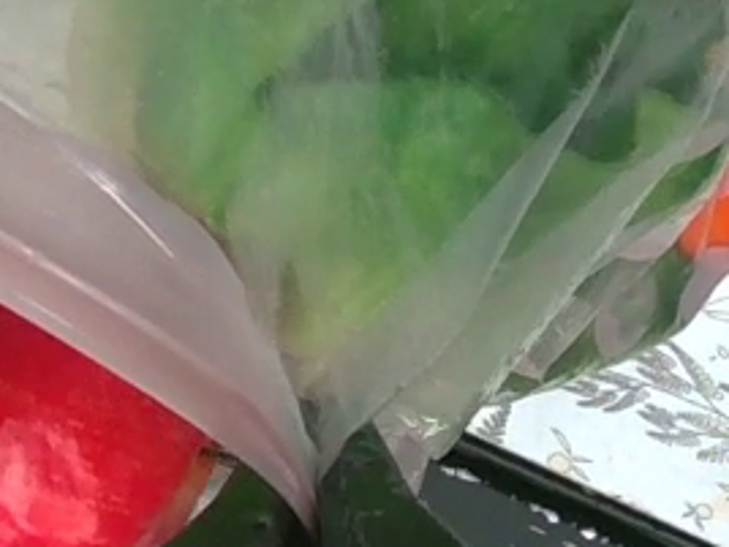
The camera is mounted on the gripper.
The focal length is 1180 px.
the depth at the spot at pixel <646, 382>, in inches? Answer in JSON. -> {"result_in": 15.9}
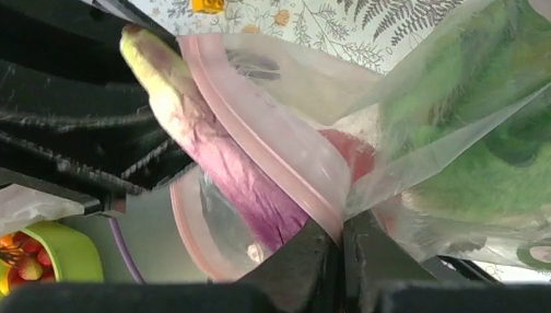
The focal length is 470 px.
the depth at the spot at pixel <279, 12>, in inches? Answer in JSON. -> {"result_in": 21.0}
